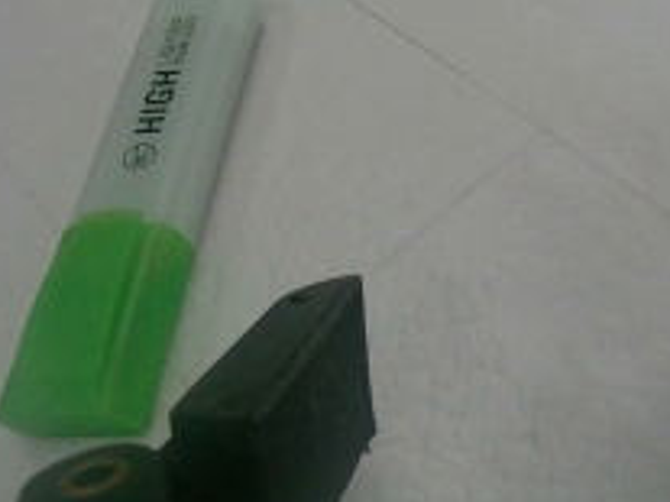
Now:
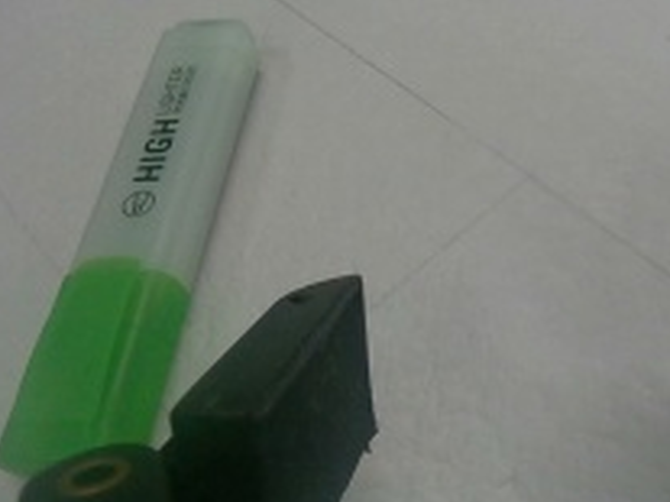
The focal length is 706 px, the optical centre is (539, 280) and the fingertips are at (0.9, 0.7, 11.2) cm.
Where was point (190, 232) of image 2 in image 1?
[194, 185]
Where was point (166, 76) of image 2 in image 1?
[166, 26]
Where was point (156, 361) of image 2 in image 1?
[161, 317]
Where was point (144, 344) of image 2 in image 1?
[147, 300]
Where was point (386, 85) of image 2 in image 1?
[394, 38]
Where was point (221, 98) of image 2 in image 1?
[223, 49]
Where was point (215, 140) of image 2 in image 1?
[218, 92]
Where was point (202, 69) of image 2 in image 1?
[203, 20]
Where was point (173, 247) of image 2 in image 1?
[176, 201]
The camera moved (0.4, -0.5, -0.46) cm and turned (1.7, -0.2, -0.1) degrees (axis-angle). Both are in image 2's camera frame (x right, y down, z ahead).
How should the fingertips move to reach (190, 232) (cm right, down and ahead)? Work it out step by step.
Same point in image 1: (194, 185)
Lens distortion: small
Without the rotation = (194, 185) rotated by (-1.7, 0.2, 0.1) degrees = (198, 206)
Shift in y = 206 − 232 = -26 px
Pixels from centre = 206 − 280 = -74 px
Depth = (focal length × move down − pixels from centre × move ahead) / shift = (706 × (-0.5) − (-74) × (-0.46)) / (-26) = (-353 − 34.04) / (-26) = -387.04 / (-26) = 14.9 cm
Right of the camera = (x − centre x) × depth / focal length = (190 − 539) × 14.9 / 706 = -7.4 cm
Down from the camera = (y − centre y) × depth / focal length = (232 − 280) × 14.9 / 706 = -1.0 cm
From the fingertips = (right, down, depth) − fingertips = (-7.4, -1.0, 14.9) − (0.9, 0.7, 11.2) = (-8.3, -1.7, 3.7) cm
Between the fingers? no
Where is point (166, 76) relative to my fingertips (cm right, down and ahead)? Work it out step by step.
Same point in image 1: (166, 26)
Lens distortion: small
Without the rotation = (166, 26) rotated by (-1.7, 0.2, 0.1) degrees = (173, 49)
Shift in y = 49 − 76 = -27 px
Pixels from centre = 49 − 280 = -231 px
Depth = (focal length × move down − pixels from centre × move ahead) / shift = (706 × (-0.5) − (-231) × (-0.46)) / (-27) = (-353 − 106.26) / (-27) = -459.26 / (-27) = 17.0 cm
Right of the camera = (x − centre x) × depth / focal length = (166 − 539) × 17.0 / 706 = -9.0 cm
Down from the camera = (y − centre y) × depth / focal length = (76 − 280) × 17.0 / 706 = -4.9 cm
From the fingertips = (right, down, depth) − fingertips = (-9.0, -4.9, 17.0) − (0.9, 0.7, 11.2) = (-9.9, -5.6, 5.8) cm
Between the fingers? no
